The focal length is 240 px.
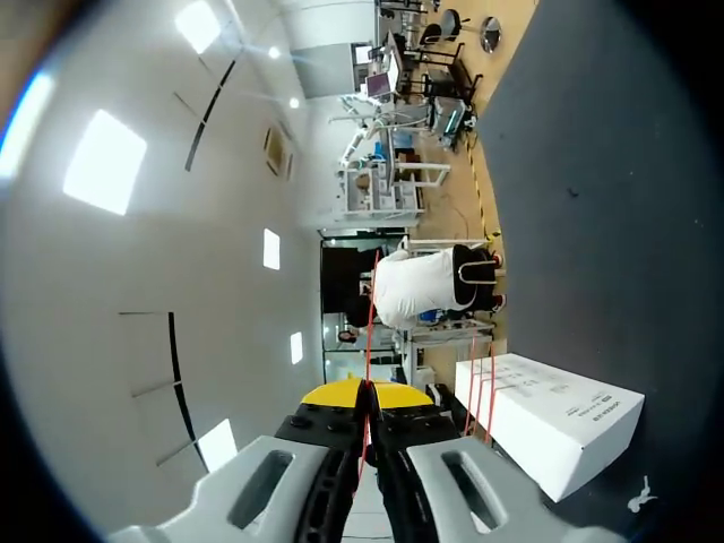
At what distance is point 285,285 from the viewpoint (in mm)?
4161

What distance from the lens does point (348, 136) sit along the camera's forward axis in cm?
459.0

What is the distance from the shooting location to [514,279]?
0.35m

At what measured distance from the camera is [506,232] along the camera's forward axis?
37.2cm

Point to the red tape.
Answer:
(370, 328)

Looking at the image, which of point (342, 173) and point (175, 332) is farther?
point (342, 173)

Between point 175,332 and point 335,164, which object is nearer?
point 175,332

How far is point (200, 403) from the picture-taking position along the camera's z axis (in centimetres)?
162.5

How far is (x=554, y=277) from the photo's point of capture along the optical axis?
0.24 meters

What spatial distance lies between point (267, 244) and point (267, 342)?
150.1cm

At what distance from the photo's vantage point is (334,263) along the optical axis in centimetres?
217.3

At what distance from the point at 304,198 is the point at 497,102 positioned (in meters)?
4.86

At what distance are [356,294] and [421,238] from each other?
286.7 centimetres

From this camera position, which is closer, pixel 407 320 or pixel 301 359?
pixel 407 320

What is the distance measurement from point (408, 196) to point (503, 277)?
127.30 inches

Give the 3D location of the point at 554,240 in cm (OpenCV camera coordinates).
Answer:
(24.6, -4.8, 24.1)

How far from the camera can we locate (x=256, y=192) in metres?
2.98

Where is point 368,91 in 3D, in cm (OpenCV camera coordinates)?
(0.3, -166.5, 166.9)
